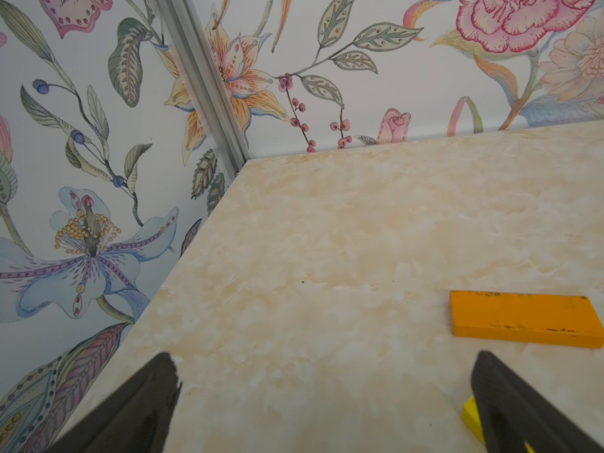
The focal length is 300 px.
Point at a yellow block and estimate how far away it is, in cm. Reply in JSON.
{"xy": [469, 420], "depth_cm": 16.9}
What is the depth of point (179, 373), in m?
0.24
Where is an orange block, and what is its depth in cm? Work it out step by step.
Location: (547, 319)
Opposite edges: (527, 341), (530, 294)
Size in pixels = sqrt((530 - 527)^2 + (341 - 294)^2) = 47 px
Real size ≈ 3.0 cm
Depth = focal length * real size / size in pixels = 300 * 3.0 / 47 = 19.1 cm
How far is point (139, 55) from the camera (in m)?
0.37
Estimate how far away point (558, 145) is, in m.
0.36
